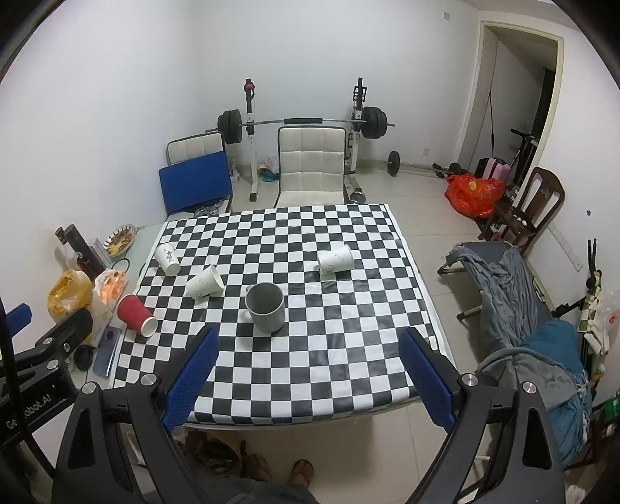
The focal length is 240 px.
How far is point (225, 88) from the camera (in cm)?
173.0
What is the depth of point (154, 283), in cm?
65.5
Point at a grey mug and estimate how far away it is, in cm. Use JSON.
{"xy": [263, 298], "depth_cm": 55.4}
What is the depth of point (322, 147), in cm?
131.6
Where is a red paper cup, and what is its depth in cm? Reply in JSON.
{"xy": [132, 312], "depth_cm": 50.4}
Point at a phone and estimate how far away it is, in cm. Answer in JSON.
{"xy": [115, 333], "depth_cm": 52.3}
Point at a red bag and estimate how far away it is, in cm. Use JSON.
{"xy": [472, 196], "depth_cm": 189.0}
